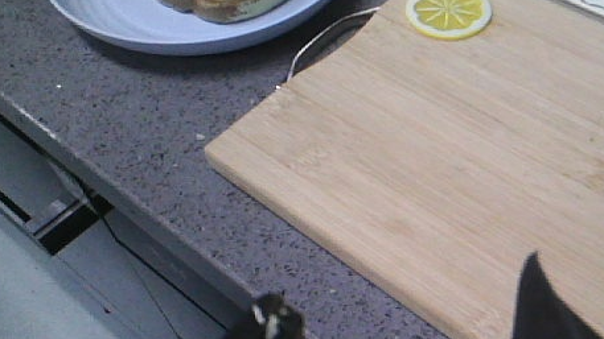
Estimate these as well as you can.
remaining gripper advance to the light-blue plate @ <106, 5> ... 376 millimeters.
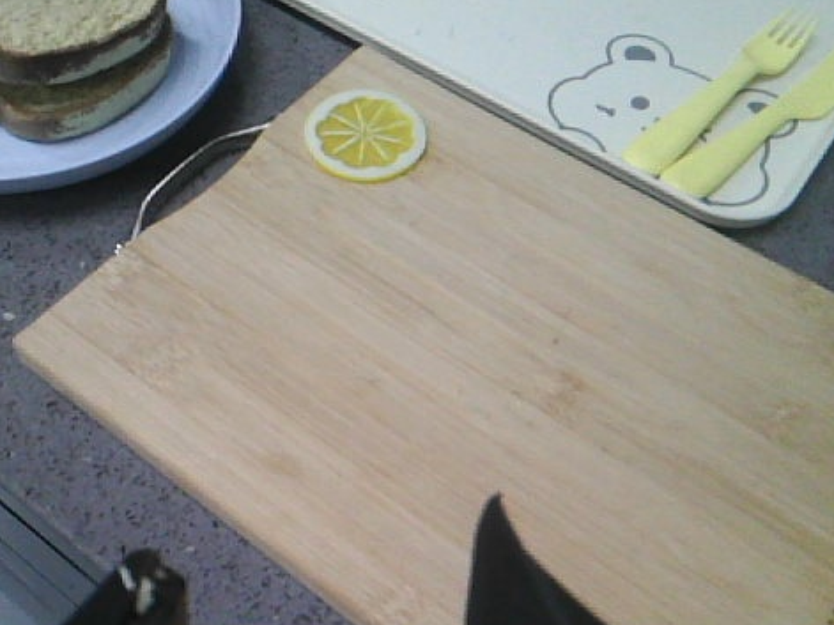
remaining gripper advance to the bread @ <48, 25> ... 326 millimeters.
